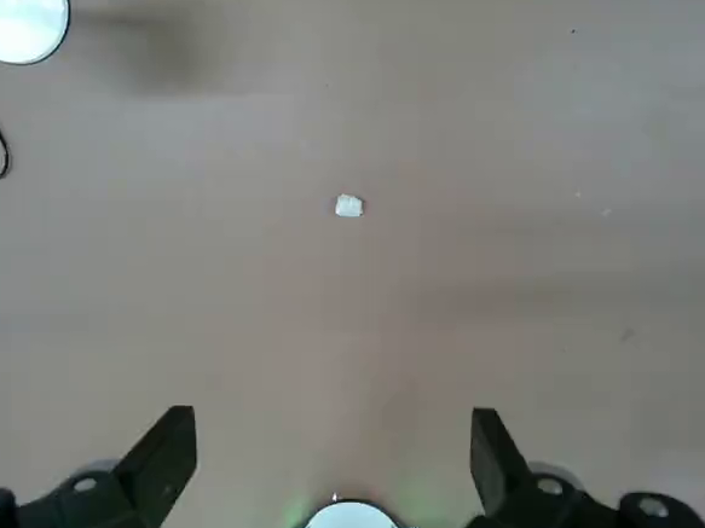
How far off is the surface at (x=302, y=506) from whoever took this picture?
71.1 centimetres.
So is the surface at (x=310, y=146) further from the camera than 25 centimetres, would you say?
Yes.
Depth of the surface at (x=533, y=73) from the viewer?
55.8 centimetres.
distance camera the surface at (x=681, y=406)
64.4 centimetres.
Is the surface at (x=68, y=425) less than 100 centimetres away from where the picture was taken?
Yes.
